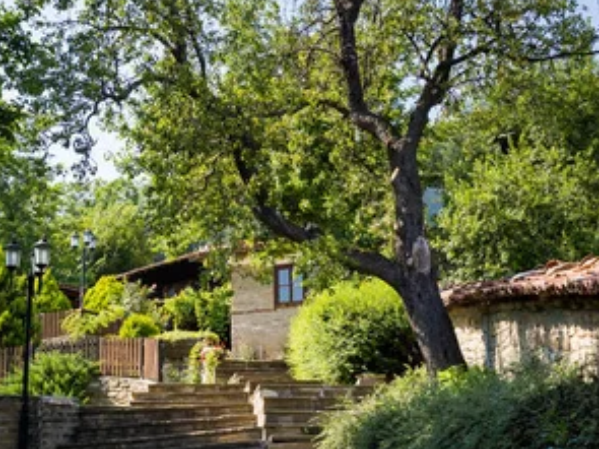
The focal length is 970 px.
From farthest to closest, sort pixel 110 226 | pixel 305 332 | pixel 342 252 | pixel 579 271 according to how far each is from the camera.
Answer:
pixel 110 226
pixel 305 332
pixel 342 252
pixel 579 271

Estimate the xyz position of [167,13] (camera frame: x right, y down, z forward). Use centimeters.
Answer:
(-194, -311, 1419)

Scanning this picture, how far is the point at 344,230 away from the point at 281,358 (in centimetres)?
782

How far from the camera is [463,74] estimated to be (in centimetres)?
1489

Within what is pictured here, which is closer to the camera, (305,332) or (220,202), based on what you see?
(220,202)

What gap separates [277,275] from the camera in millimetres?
28286

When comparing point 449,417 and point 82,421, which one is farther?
point 82,421

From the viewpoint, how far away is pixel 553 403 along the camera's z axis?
31.1 ft

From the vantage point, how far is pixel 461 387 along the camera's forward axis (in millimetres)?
11500

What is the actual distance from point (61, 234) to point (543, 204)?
3031 centimetres

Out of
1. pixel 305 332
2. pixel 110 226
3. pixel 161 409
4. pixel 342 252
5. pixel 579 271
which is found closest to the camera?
pixel 579 271

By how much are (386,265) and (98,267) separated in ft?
99.8

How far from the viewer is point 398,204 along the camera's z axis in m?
14.3

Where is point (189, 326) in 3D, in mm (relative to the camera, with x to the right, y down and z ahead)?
(-3502, 3245, 30945)

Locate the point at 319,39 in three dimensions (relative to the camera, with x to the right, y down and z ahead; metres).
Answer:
(0.30, -2.80, 14.89)

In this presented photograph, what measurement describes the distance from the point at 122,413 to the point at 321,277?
15.2 feet

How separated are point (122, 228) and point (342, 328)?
85.8 ft

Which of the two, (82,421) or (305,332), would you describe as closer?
(82,421)

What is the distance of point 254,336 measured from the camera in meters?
28.0

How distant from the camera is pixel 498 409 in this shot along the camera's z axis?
991 centimetres

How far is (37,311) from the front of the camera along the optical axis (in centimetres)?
2622

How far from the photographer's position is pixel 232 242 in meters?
15.1

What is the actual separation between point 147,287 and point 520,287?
23.2 metres
